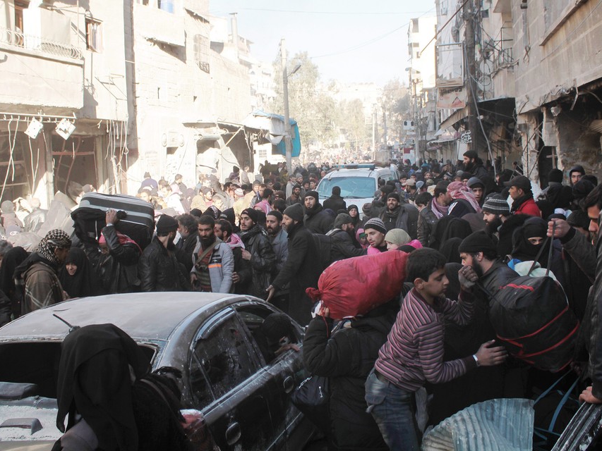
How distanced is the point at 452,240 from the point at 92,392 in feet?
14.0

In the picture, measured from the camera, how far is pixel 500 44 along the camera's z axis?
58.1 ft

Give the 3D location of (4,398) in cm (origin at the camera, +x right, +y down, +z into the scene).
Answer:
(-163, 95, 346)

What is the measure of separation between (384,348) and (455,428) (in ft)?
1.73

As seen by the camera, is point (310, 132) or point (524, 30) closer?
point (524, 30)

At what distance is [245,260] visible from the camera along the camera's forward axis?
7.06 m

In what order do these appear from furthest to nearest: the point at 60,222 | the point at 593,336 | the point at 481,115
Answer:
1. the point at 481,115
2. the point at 60,222
3. the point at 593,336

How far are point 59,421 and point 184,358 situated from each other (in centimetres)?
96

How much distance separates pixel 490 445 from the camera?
10.1ft

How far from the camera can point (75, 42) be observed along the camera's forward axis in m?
16.9

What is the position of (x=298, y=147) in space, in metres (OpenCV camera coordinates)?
(-0.15, -4.09, 33.16)

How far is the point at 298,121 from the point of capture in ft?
195

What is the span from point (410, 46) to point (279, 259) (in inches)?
2978

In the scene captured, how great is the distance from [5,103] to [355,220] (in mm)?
8501

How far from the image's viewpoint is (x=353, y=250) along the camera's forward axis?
729 cm

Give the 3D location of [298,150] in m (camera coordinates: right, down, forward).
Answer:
(-0.11, -3.93, 33.03)

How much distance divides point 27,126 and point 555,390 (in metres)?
14.7

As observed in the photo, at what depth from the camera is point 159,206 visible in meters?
14.6

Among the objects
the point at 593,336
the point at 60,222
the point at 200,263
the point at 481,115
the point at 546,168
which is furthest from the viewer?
the point at 481,115

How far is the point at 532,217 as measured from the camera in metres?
5.13

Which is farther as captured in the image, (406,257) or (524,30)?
(524,30)

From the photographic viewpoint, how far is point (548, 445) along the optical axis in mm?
3293

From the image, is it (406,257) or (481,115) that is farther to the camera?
(481,115)
